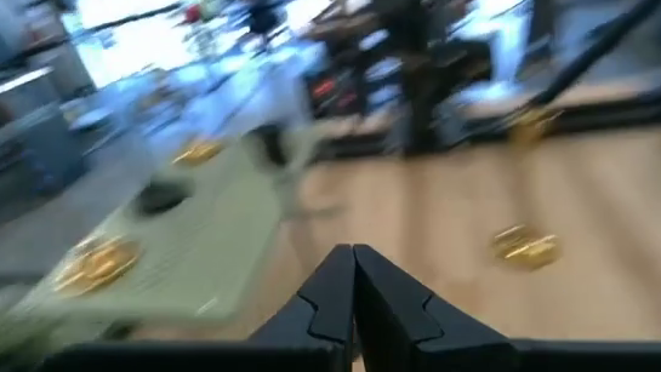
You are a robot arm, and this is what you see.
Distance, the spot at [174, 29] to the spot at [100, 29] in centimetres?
68.3 cm.
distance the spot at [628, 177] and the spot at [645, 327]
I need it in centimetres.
25.3 cm.
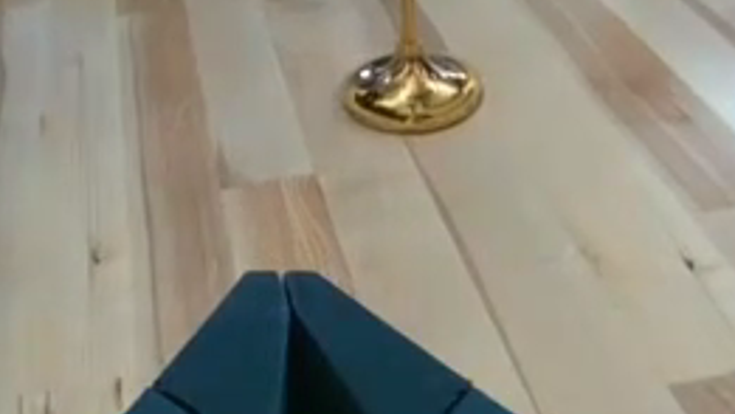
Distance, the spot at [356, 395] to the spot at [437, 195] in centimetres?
34.0 cm.
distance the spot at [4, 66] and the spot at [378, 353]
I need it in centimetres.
50.9 cm.
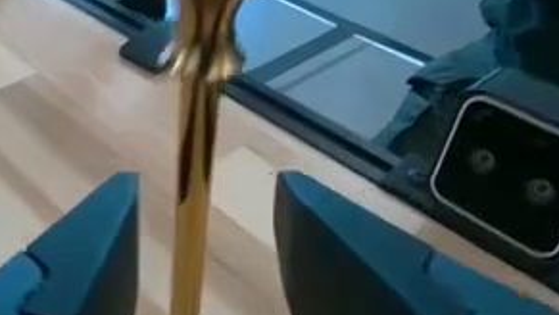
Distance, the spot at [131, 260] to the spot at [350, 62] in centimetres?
204.6 cm.
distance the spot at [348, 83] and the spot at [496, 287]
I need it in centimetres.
194.9 cm.
